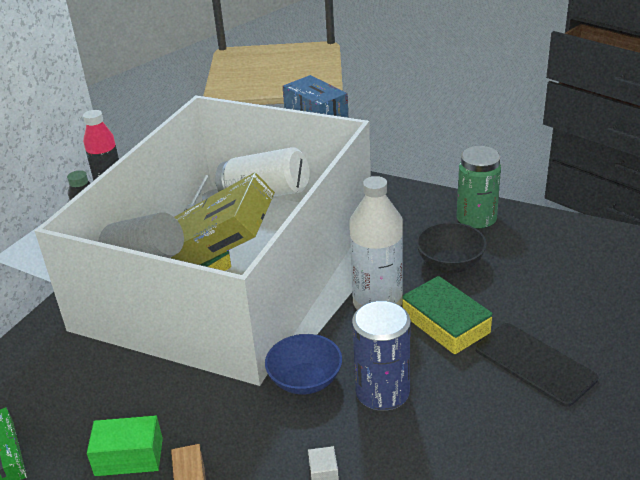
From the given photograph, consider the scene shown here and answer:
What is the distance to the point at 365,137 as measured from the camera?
121.1cm

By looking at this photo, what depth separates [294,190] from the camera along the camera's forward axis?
1.113m

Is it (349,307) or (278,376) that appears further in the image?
(349,307)

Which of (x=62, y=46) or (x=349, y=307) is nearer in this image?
(x=349, y=307)

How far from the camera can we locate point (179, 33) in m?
4.027

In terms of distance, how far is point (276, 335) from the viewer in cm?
103.8

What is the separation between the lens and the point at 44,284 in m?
1.663

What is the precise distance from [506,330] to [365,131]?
35.9 centimetres

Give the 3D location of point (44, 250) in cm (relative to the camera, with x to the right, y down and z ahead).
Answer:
(-35.2, 1.3, 104.1)

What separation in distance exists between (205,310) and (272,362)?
11.2 cm

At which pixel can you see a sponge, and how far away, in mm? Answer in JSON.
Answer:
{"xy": [447, 314], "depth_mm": 1056}

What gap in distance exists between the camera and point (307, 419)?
3.186ft

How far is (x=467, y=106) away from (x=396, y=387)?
2.592 metres

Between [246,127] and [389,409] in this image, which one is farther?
[246,127]

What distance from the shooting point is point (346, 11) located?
4.354 meters

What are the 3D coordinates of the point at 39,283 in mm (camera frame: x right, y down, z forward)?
(-568, 88, 1649)

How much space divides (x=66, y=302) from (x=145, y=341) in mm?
123

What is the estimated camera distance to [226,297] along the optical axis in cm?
95.0
